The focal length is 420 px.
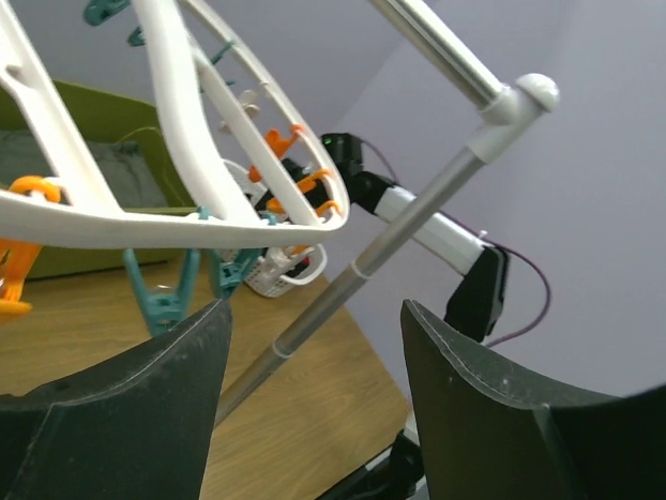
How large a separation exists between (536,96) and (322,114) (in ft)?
2.87

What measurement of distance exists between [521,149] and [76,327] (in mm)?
886

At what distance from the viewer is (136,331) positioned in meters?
0.62

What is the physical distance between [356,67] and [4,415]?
43.15 inches

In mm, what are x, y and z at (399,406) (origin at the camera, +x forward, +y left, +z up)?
(932, -150, -351)

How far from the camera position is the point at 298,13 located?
0.83 meters

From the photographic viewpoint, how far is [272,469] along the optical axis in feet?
2.02

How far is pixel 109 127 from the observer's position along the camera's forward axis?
2.448 feet

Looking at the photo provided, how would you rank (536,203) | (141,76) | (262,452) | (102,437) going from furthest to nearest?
(536,203) → (141,76) → (262,452) → (102,437)

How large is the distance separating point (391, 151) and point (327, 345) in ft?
1.65

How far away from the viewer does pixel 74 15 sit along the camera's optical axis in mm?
626

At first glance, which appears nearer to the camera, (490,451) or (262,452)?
(490,451)

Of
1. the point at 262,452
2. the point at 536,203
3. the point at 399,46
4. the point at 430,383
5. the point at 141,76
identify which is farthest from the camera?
the point at 399,46

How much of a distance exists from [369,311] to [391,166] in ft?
1.20

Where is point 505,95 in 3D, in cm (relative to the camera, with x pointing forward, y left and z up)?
(28.1, -11.6, 10.3)

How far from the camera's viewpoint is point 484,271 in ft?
1.86

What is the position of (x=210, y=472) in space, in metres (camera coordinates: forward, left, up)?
(0.551, 0.164, -0.298)

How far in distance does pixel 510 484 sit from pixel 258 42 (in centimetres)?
90.4

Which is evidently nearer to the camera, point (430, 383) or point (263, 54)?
point (430, 383)

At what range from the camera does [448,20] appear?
99.9 centimetres

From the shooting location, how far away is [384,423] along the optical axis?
0.86 meters

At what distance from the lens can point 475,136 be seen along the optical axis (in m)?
0.30

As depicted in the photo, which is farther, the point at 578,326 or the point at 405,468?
the point at 578,326
